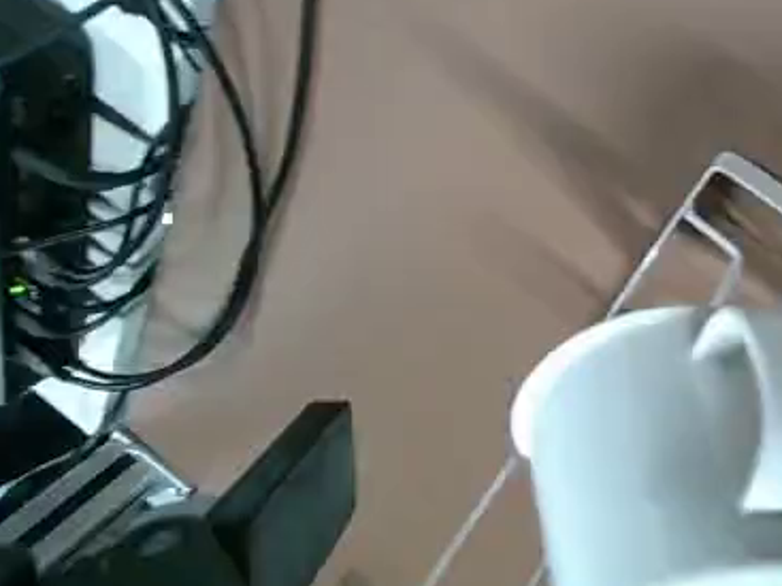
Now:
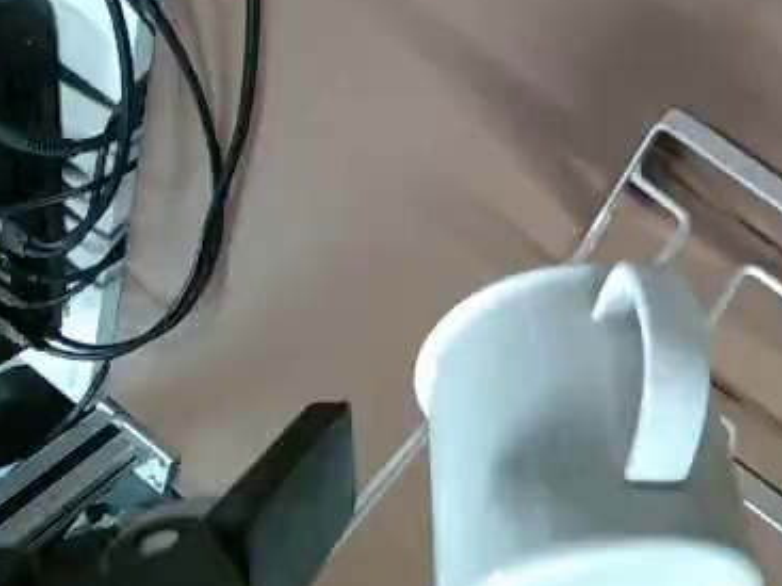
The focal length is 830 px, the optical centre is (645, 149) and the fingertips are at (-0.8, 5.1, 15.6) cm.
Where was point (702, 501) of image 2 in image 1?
out of view
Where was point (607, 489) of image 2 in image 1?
[722, 520]
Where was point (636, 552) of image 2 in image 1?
[751, 576]
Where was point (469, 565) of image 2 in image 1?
out of view
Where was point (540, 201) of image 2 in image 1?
[591, 238]
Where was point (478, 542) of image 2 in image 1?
[603, 576]
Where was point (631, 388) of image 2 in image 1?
[740, 425]
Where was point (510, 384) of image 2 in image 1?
[620, 424]
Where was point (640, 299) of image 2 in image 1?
[752, 343]
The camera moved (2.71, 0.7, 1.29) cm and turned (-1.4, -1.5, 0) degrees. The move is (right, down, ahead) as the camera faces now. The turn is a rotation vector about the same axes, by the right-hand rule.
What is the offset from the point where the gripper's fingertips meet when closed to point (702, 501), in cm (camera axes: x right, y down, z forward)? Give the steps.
Same point in image 1: out of view, so can't triangulate
Depth by eye ≈ 15.2 cm
Right of the camera = (x - centre x) * depth / focal length = (702 - 645) * 15.2 / 830 = 1.0 cm
Down from the camera = (y - centre y) * depth / focal length = (501 - 149) * 15.2 / 830 = 6.4 cm
Offset = (right, down, depth) - fingertips = (1.0, 6.4, 15.2) - (-0.8, 5.1, 15.6) = (1.8, 1.3, -0.4) cm
Is that point where the fingertips would close? maybe
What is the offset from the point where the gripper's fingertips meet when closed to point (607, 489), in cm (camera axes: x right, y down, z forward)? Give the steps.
Same point in image 1: (722, 520)
Lens distortion: small
Corrected for the turn = (722, 520) rotated by (1.4, 1.5, 0) degrees = (743, 497)
Parallax in x = 743 - 607 = 136 px
Pixels from centre = 743 - 645 = 98 px
Depth = (focal length * move right - pixels from centre * move ahead) / parallax = (830 * 2.71 - 98 * 1.29) / 136 = (2249.3 - 126.42) / 136 = 2122.88 / 136 = 15.6 cm
Right of the camera = (x - centre x) * depth / focal length = (607 - 645) * 15.6 / 830 = -0.7 cm
Down from the camera = (y - centre y) * depth / focal length = (489 - 149) * 15.6 / 830 = 6.4 cm
Offset = (right, down, depth) - fingertips = (-0.7, 6.4, 15.6) - (-0.8, 5.1, 15.6) = (0.1, 1.3, 0.0) cm
Is that point where the fingertips would close? maybe
